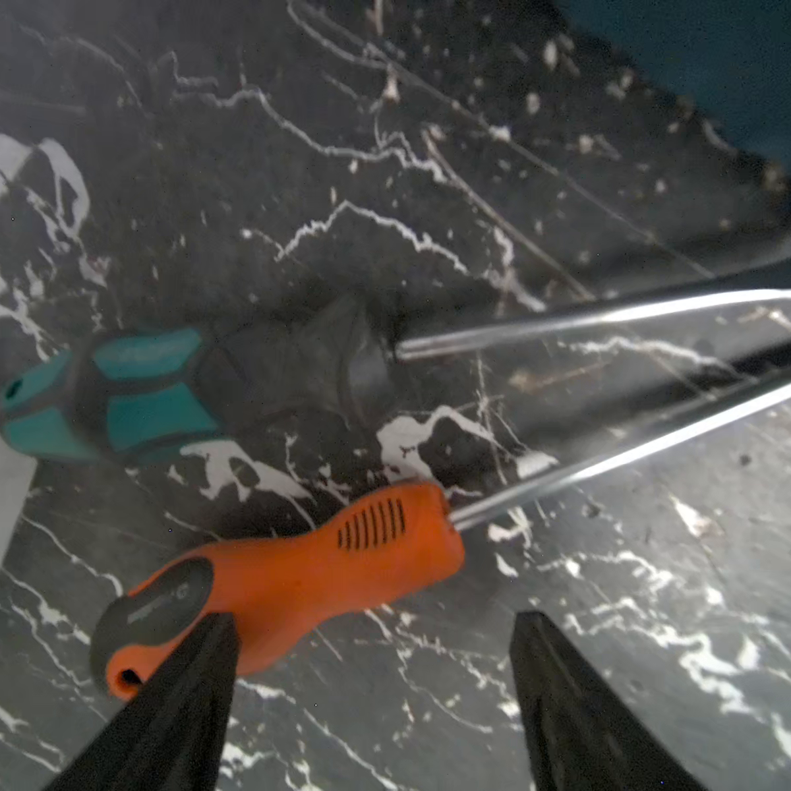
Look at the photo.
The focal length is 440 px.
Q1. Making a two-panel strip of the orange screwdriver @ [306, 583] and the teal-and-black screwdriver @ [142, 397] arranged as they are in the photo, which panel goes on the left, the teal-and-black screwdriver @ [142, 397] or the orange screwdriver @ [306, 583]?
A1. the teal-and-black screwdriver

Q2. Would it be a mistake to describe the teal-and-black screwdriver @ [142, 397] as being to the right of the orange screwdriver @ [306, 583] in this photo?
A2. yes

